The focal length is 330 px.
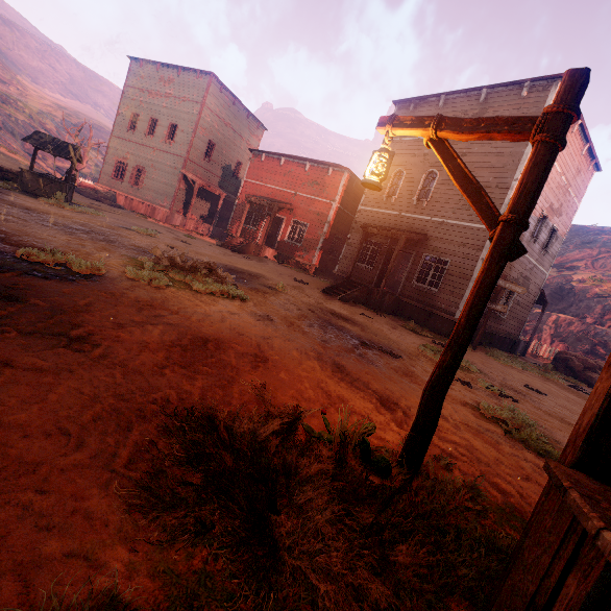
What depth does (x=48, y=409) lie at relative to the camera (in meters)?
2.18

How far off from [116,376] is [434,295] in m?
14.4

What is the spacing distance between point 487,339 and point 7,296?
60.2 feet

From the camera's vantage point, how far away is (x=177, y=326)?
4.47 metres

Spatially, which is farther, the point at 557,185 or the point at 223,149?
the point at 223,149

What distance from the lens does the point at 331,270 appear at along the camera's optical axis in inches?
911

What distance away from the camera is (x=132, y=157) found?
26158mm

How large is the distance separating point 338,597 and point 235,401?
2.01 metres

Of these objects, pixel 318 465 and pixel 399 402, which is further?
pixel 399 402

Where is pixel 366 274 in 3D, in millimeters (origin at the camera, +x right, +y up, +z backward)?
(3356, 1699, -18179)

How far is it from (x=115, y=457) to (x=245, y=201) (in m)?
23.9

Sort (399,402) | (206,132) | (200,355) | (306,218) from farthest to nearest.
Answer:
(206,132)
(306,218)
(399,402)
(200,355)

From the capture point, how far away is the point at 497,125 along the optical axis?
264 cm

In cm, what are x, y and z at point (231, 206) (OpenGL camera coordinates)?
(-686, 926, -3120)

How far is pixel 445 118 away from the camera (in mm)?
2938

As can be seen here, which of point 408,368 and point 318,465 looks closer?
point 318,465

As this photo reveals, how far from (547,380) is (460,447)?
11341 millimetres

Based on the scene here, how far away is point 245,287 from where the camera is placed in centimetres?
910

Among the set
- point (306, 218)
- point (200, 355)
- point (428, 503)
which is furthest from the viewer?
point (306, 218)

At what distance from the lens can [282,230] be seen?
22.4m

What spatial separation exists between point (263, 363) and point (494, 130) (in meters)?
3.39

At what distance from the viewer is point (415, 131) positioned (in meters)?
3.14

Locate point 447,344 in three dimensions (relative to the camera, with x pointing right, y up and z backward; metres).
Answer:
(1.16, -0.32, -2.70)
